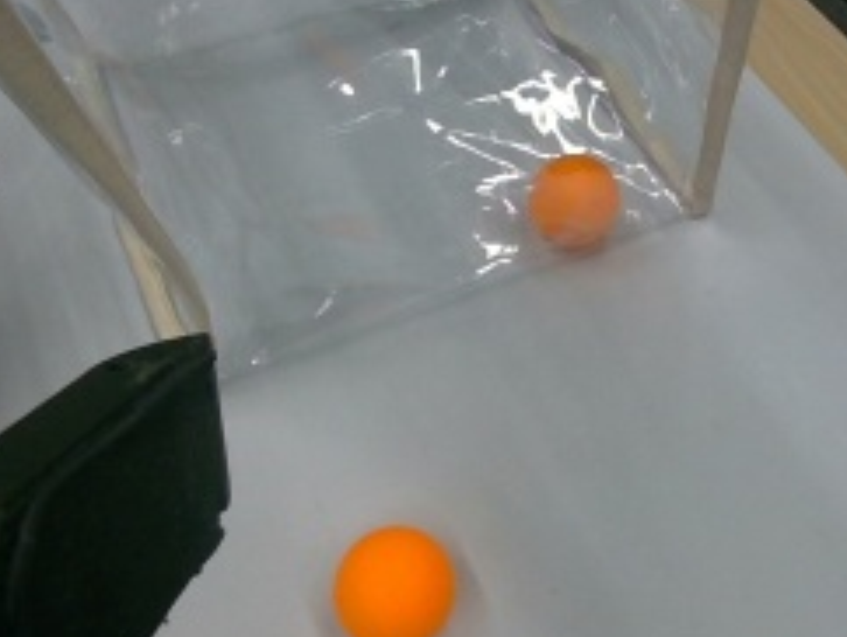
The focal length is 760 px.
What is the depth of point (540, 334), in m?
0.326
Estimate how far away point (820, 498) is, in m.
0.299
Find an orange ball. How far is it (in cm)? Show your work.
Pixel: (393, 579)
Edge pixels: (334, 589), (453, 589)
Size in pixels = 453 - 334 = 119 px
Real size ≈ 3.8 cm
Distance = focal length * real size / size in pixels = 760 * 3.8 / 119 = 24.3 cm
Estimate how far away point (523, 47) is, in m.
0.417
